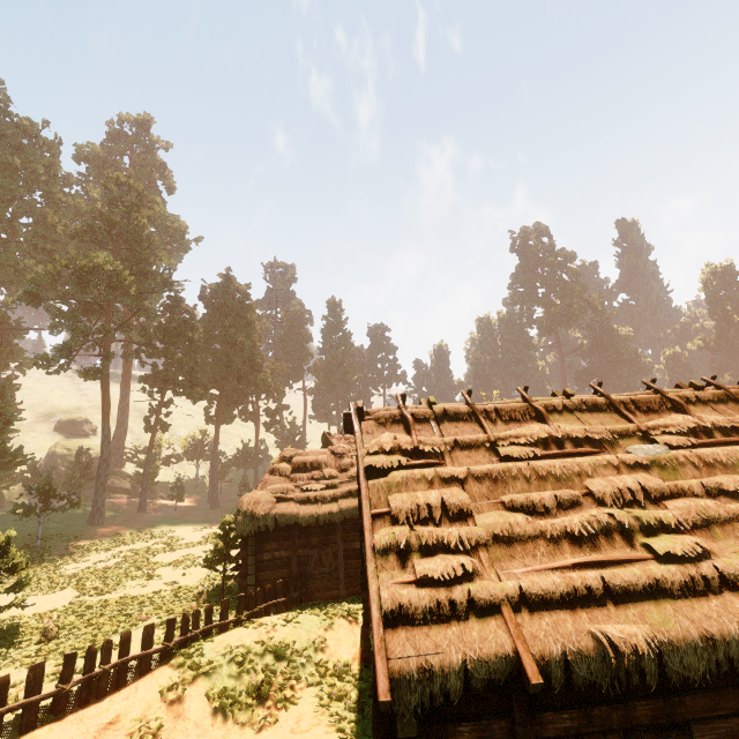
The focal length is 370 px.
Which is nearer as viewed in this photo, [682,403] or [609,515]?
[609,515]

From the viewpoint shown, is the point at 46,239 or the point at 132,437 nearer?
the point at 46,239

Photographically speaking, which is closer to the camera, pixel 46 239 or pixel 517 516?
pixel 517 516

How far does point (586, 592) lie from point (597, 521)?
60.8 inches

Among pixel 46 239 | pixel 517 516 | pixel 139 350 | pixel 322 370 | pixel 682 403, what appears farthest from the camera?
pixel 322 370

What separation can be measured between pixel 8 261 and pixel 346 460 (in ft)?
160

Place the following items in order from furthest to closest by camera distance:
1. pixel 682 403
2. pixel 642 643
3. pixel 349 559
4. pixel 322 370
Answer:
pixel 322 370 > pixel 349 559 > pixel 682 403 > pixel 642 643

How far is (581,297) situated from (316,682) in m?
78.6

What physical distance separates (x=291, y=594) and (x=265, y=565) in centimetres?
166

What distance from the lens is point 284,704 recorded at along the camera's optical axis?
1008 cm

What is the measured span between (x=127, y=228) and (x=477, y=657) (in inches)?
1853

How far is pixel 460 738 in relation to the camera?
5422 millimetres

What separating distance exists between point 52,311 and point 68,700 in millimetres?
38308

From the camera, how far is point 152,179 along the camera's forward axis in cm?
5838

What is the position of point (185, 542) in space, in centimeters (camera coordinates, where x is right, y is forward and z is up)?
(-1346, 2700, -1261)

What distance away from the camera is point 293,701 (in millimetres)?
10242

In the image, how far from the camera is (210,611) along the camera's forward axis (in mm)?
11867

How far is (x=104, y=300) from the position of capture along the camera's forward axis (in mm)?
37594

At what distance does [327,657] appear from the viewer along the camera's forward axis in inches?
474

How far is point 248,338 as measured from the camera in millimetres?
48938

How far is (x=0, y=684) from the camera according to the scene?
25.1 ft

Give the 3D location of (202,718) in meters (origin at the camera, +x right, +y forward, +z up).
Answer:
(-4.14, 9.16, -8.66)

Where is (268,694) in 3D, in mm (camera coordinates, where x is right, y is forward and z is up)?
(-2790, 10203, -8976)
